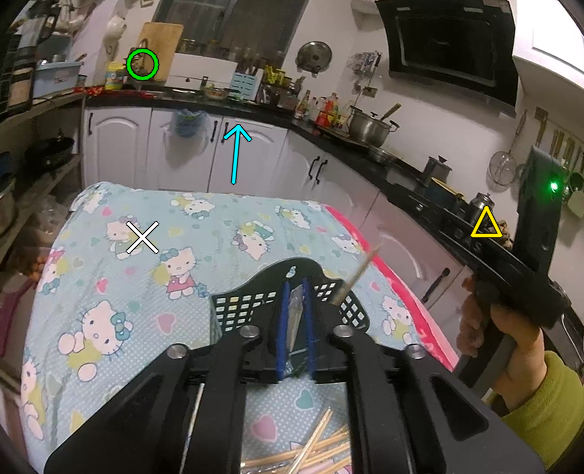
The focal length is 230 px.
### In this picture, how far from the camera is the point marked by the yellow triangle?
~66.6 cm

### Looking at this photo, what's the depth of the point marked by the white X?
~39.8 cm

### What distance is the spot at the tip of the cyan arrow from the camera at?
~121.0 cm

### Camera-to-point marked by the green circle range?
~98.5 cm

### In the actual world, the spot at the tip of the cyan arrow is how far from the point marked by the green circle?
~88.7 cm

